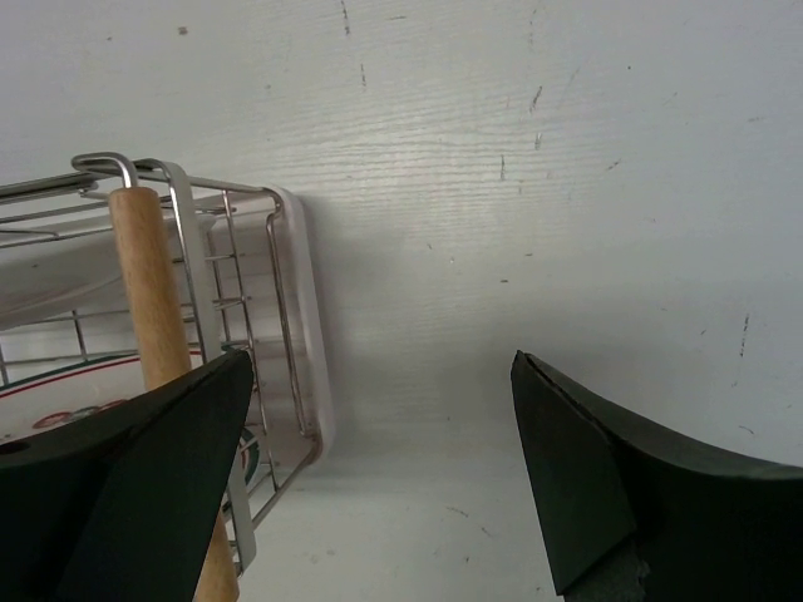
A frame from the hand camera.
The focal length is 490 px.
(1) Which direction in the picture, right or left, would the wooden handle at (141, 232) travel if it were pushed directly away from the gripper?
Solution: left
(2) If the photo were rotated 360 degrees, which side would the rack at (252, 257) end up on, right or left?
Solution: left
